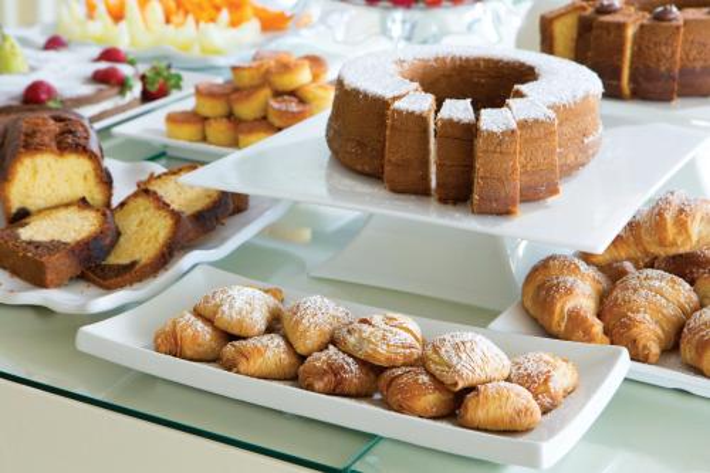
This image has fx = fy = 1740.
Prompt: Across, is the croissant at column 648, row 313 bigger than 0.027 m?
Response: Yes

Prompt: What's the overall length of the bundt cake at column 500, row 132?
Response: 0.24 m

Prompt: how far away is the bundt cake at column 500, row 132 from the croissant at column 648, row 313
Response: 0.19 m

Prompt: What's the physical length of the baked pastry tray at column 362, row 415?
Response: 0.40 m

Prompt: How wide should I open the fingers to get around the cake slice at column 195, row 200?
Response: 0.10 m

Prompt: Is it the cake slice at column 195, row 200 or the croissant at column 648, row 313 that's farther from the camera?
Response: The cake slice

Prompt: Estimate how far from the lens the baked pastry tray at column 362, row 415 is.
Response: 1.28 m

